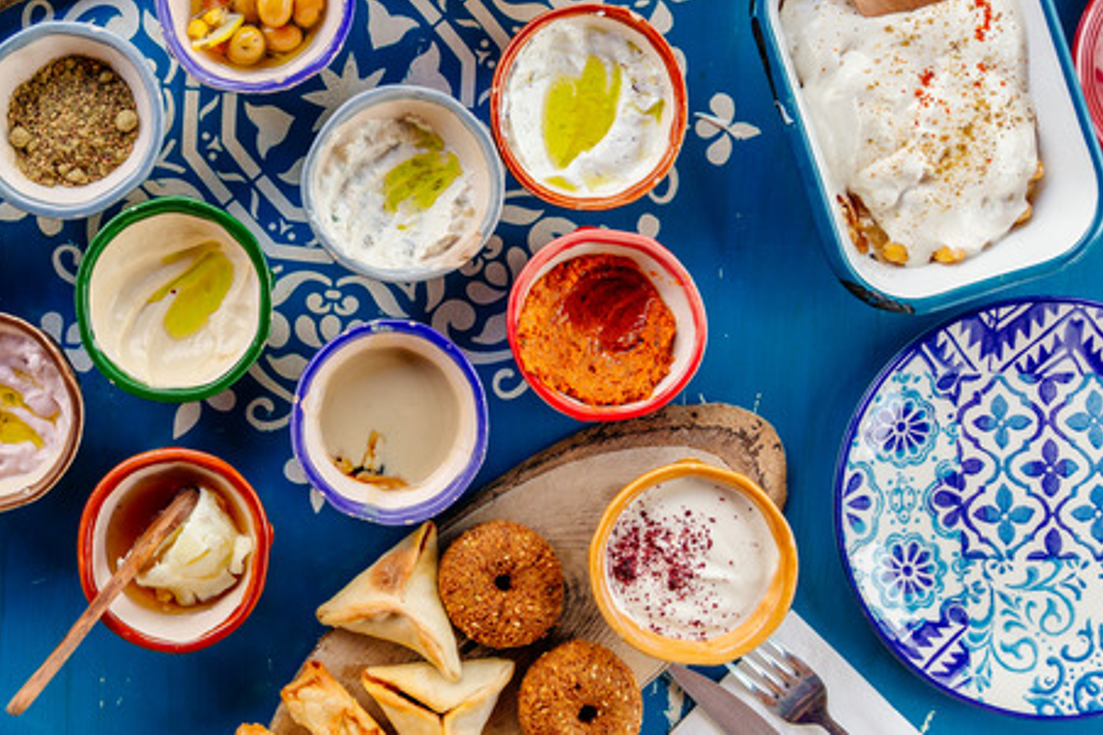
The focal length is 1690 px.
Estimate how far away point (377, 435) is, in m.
0.846
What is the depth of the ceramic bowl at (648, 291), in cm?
82.6
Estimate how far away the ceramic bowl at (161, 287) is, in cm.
82.7
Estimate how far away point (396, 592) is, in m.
0.827
